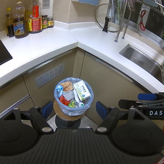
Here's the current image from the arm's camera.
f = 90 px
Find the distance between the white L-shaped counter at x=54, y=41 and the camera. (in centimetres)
In this image, the depth of the white L-shaped counter at x=54, y=41 is roughly 50.5 centimetres.
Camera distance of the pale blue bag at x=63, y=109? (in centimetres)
The pale blue bag at x=63, y=109 sits 53.8 centimetres from the camera.
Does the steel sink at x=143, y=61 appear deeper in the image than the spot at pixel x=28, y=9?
yes
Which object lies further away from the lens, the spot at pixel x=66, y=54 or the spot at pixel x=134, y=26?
Ranking the spot at pixel x=66, y=54 and the spot at pixel x=134, y=26 by depth, the farther comes out as the spot at pixel x=134, y=26.
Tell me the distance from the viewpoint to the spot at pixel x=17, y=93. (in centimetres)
The range from the camera to the spot at pixel x=17, y=93 is 39.7 centimetres.
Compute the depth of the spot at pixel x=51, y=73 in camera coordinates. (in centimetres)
Relative to the camera, the spot at pixel x=51, y=73 sits at a depth of 55.7 centimetres.
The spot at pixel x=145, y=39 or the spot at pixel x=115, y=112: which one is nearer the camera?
Looking at the spot at pixel x=145, y=39 and the spot at pixel x=115, y=112, what sits nearer the lens is the spot at pixel x=115, y=112.
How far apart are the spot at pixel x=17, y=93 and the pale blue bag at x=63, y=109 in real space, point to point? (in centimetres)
Between the spot at pixel x=17, y=93 and the pale blue bag at x=63, y=109, the distance is 28.2 centimetres.
